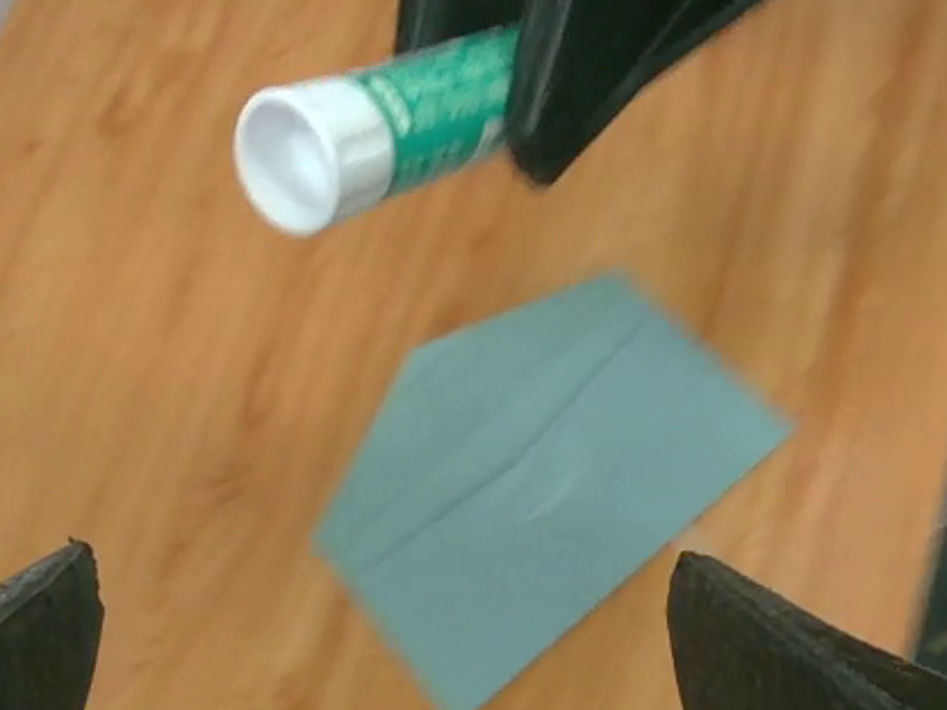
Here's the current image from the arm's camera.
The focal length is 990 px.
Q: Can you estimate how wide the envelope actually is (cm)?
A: 21.9
